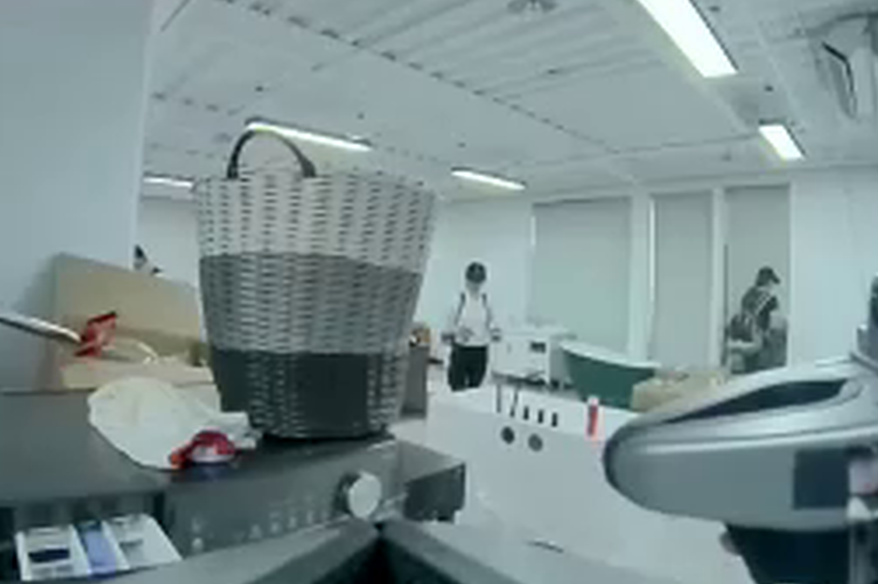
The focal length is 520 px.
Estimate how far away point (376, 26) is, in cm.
310.4
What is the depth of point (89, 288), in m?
1.766
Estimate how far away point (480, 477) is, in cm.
308.2
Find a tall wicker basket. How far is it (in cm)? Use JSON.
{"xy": [309, 260], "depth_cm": 76.6}
